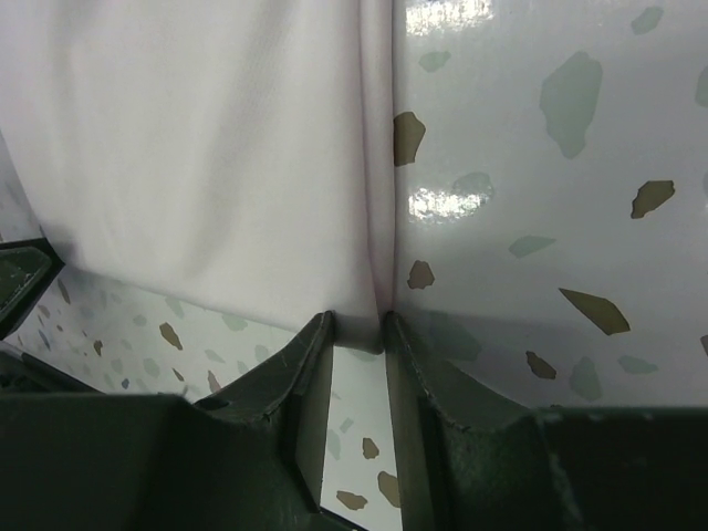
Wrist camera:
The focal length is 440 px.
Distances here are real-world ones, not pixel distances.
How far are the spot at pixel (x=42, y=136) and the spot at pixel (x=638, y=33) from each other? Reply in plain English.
From the spot at pixel (x=42, y=136) to the spot at pixel (x=638, y=33) it is 27.0 cm.
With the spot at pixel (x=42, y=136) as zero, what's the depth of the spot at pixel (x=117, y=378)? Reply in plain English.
The camera's distance to the spot at pixel (x=117, y=378) is greater than its distance to the spot at pixel (x=42, y=136) by 8.6 cm.
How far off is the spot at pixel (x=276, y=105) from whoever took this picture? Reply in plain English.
The spot at pixel (x=276, y=105) has a depth from the camera of 13.9 cm.
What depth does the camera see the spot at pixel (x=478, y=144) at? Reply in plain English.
The photo places the spot at pixel (x=478, y=144) at a depth of 11.3 cm.
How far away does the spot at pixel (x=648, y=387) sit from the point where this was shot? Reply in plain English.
In this image, the depth of the spot at pixel (x=648, y=387) is roughly 11.2 cm.
